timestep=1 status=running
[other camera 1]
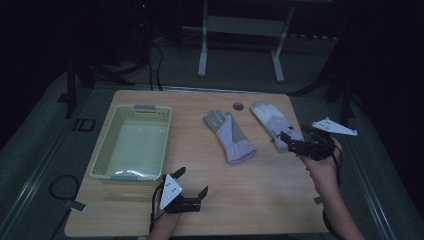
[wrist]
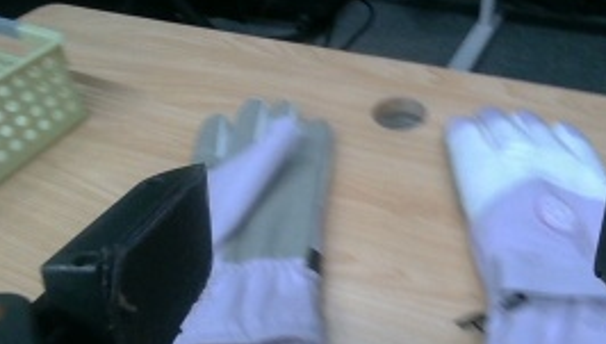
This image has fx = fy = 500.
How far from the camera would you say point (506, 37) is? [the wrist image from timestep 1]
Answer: 1633 millimetres
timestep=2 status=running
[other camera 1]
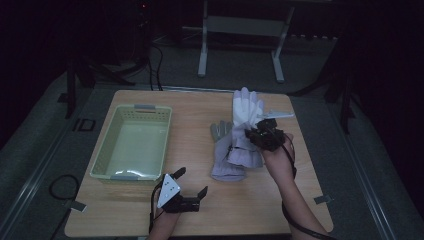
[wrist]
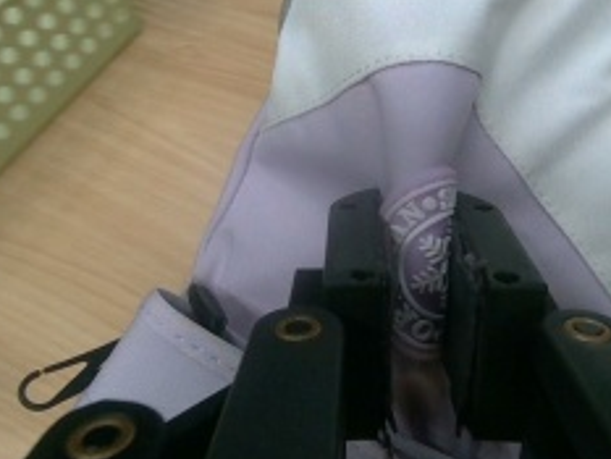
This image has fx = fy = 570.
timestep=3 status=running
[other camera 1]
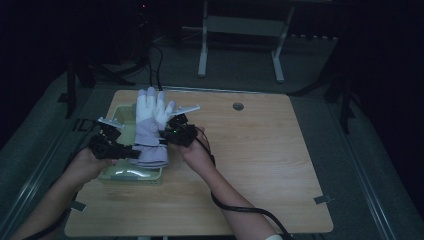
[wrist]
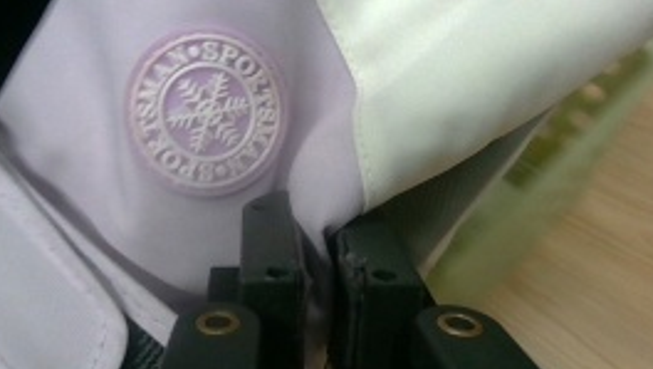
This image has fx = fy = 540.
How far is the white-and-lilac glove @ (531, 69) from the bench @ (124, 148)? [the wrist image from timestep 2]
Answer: 289 millimetres
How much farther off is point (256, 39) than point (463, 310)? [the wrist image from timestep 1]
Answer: 284 millimetres
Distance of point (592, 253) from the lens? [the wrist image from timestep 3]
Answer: 256 millimetres
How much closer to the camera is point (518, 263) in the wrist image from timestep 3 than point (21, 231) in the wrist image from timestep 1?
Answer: 147 millimetres
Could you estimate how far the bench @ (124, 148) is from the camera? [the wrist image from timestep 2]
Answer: 344 millimetres
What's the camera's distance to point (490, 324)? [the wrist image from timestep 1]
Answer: 266 millimetres
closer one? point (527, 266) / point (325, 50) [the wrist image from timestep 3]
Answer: point (325, 50)
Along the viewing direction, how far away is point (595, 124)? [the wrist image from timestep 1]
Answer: 404 millimetres
